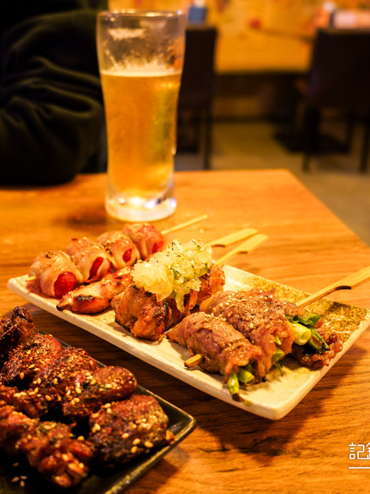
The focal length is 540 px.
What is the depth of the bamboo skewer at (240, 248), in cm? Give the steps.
Opposite edges: (217, 264), (265, 234)
Actual size: about 4.0 cm
Size in the image = sqrt((265 - 217)^2 + (264 - 234)^2) = 57 px
Depth = focal length * actual size / size in the image = 540 * 4.0 / 57 = 37.9 cm
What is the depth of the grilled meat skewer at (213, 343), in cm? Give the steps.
Opposite edges: (182, 319), (260, 378)
Actual size: about 4.9 cm
Size in the image = sqrt((260 - 182)^2 + (378 - 319)^2) = 98 px
Depth = focal length * actual size / size in the image = 540 * 4.9 / 98 = 27.0 cm
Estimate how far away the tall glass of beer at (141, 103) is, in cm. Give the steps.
Opposite edges: (141, 11), (141, 220)
Actual size: about 17.1 cm
Size in the image = 220 - 11 = 209 px
Depth = focal length * actual size / size in the image = 540 * 17.1 / 209 = 44.2 cm
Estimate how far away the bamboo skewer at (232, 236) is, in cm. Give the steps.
Opposite edges: (211, 246), (255, 229)
Actual size: about 3.4 cm
Size in the image = sqrt((255 - 211)^2 + (246 - 229)^2) = 47 px
Depth = focal length * actual size / size in the image = 540 * 3.4 / 47 = 39.1 cm
